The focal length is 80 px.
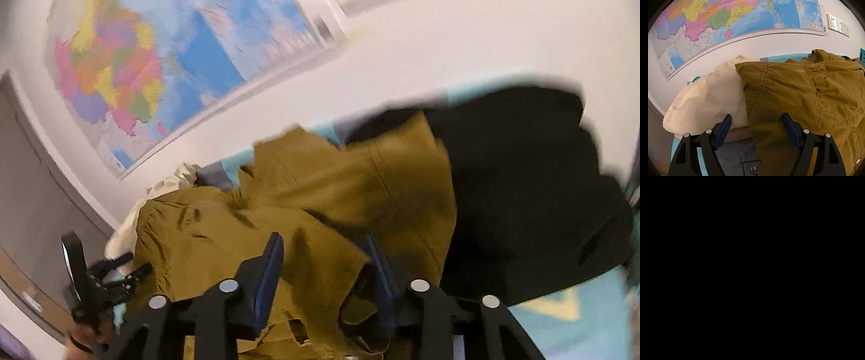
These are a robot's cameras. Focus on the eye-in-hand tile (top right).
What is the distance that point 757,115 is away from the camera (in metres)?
0.116

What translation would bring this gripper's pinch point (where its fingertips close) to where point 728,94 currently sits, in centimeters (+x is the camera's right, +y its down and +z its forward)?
(-5.0, -3.1, 1.4)

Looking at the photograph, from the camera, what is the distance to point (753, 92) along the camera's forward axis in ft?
0.431

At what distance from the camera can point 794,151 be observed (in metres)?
0.082

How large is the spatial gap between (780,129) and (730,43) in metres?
0.312

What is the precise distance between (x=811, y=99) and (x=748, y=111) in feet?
0.359

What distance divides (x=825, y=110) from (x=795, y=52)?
277 millimetres

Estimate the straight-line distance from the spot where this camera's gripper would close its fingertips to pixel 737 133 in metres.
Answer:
0.052

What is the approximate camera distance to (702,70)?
1.067ft

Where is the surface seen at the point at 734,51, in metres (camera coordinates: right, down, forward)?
(-0.086, -0.160, 0.288)

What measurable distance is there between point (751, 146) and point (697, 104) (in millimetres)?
149

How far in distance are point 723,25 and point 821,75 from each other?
0.340 meters

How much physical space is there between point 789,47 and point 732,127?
336 millimetres

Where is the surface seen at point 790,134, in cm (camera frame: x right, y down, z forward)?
(3.8, 4.8, 8.0)

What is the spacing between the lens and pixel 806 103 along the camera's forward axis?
0.117 m

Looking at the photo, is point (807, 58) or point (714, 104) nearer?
point (714, 104)

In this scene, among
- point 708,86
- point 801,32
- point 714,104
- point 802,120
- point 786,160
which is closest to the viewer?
point 786,160

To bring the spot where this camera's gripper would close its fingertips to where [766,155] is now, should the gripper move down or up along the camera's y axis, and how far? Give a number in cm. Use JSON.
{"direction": "down", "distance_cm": 5.3}

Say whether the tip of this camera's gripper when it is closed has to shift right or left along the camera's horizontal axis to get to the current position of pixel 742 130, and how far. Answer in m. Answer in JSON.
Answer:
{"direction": "left", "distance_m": 0.024}

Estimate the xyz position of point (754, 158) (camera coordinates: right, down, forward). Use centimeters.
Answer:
(-0.4, 12.3, 11.9)

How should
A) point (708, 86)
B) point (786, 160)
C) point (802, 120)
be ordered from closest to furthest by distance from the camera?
point (786, 160) → point (802, 120) → point (708, 86)

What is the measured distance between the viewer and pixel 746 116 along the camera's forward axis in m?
0.130

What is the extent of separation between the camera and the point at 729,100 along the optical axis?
138 millimetres

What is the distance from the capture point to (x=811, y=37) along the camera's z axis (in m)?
0.240

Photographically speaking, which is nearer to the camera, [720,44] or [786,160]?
[786,160]

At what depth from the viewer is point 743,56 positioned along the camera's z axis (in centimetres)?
24.7

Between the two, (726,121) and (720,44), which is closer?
(726,121)
